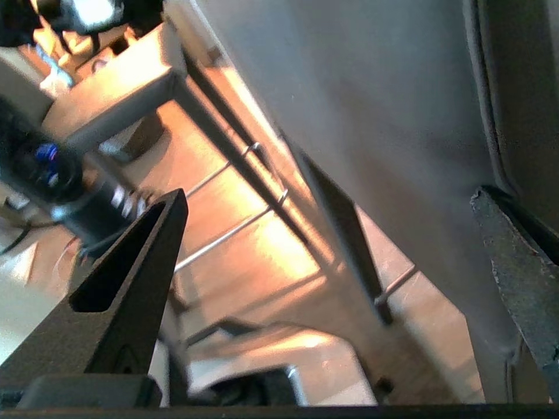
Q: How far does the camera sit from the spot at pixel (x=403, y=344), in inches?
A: 28.9 inches
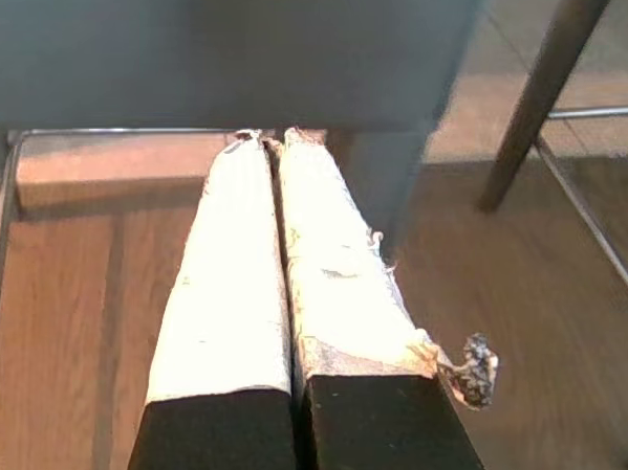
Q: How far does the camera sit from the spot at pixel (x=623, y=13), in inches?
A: 59.8 inches
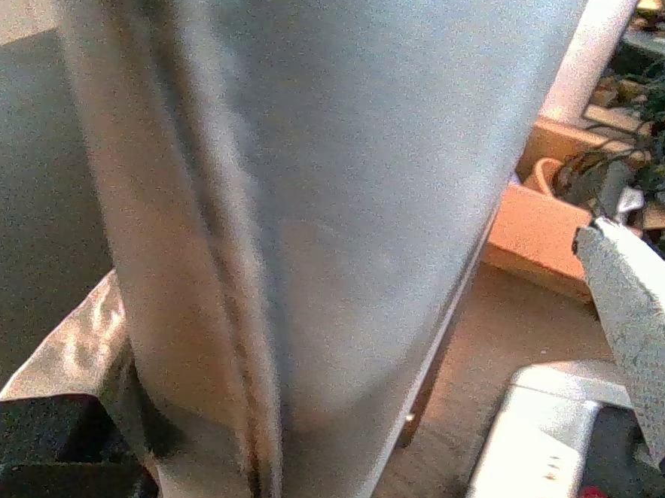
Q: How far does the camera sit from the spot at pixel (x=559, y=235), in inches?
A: 35.2 inches
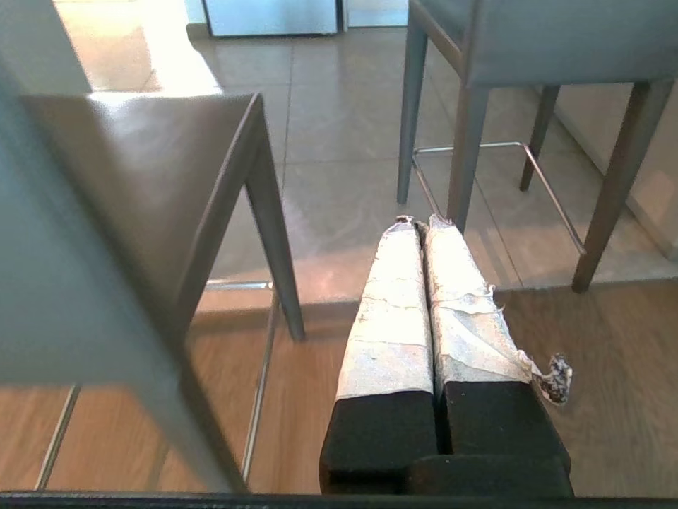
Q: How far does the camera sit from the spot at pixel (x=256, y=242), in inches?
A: 48.4 inches
